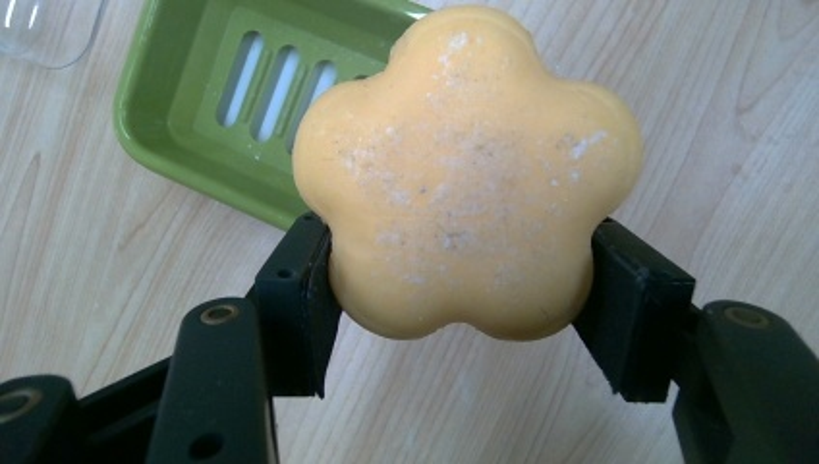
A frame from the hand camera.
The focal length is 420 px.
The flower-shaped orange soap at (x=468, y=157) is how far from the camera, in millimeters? 64 mm
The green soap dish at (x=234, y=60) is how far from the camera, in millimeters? 177 mm
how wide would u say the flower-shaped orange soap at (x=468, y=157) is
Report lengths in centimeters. 5.5 cm
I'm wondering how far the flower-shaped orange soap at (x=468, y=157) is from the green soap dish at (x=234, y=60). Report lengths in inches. 6.0 in
